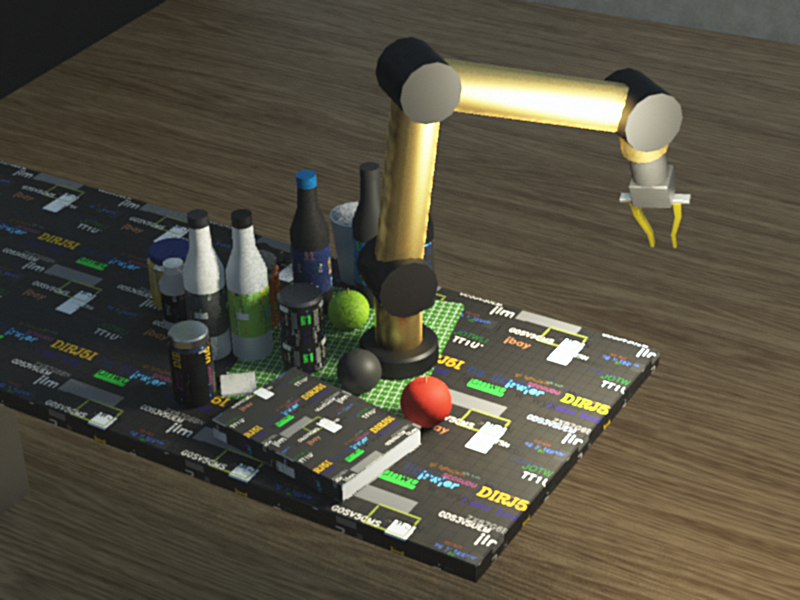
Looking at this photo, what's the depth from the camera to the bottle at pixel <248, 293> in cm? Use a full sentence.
The range from the camera to the bottle at pixel <248, 293> is 240 cm.
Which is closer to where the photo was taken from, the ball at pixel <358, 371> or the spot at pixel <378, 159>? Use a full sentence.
Checking the ball at pixel <358, 371> against the spot at pixel <378, 159>, the one with less depth is the ball at pixel <358, 371>.
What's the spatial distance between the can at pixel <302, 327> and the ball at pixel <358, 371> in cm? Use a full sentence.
A string stretched from the can at pixel <302, 327> to the ball at pixel <358, 371> would measure 11 cm.
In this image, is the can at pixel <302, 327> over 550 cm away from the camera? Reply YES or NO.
NO.
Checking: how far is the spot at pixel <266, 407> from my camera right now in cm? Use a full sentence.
The spot at pixel <266, 407> has a depth from the camera of 230 cm.
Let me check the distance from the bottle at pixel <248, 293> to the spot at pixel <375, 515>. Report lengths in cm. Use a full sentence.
In the real scene, the bottle at pixel <248, 293> and the spot at pixel <375, 515> are separated by 43 cm, point to point.
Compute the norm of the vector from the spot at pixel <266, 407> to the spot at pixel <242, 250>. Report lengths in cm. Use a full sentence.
From the spot at pixel <266, 407> to the spot at pixel <242, 250> it is 24 cm.
